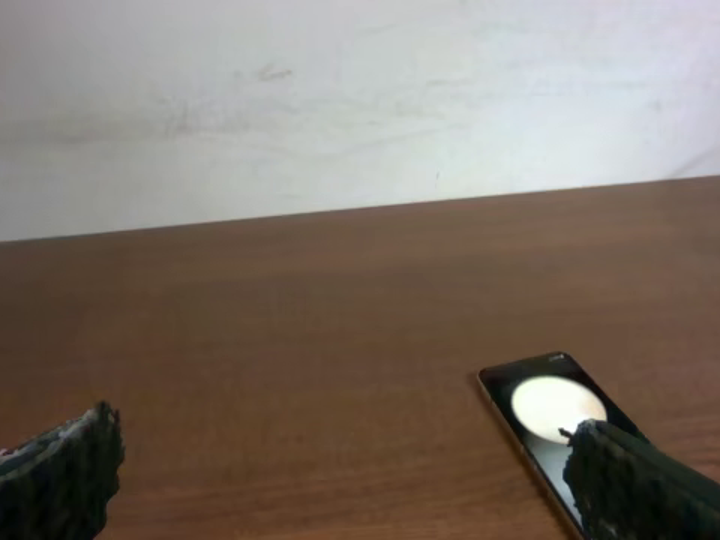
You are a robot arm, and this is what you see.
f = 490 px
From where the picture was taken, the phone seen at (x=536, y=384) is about 0.331 metres away.
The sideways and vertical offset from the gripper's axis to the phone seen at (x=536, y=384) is 0.123 metres right and 0.143 metres down.
